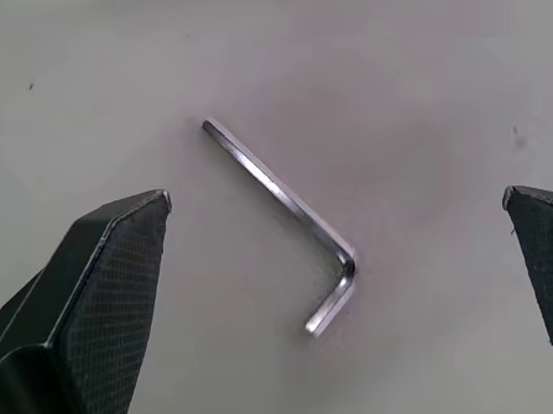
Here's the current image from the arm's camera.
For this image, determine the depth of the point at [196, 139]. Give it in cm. Approximately 14.8 centimetres.
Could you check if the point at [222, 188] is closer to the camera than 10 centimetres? nope
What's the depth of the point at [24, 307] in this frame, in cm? Looks like 6.3 centimetres.
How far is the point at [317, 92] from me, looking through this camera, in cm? The camera is 15.7 centimetres from the point at [317, 92].
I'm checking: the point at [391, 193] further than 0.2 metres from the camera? nope
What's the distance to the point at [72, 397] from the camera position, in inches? It's 2.5 inches away.
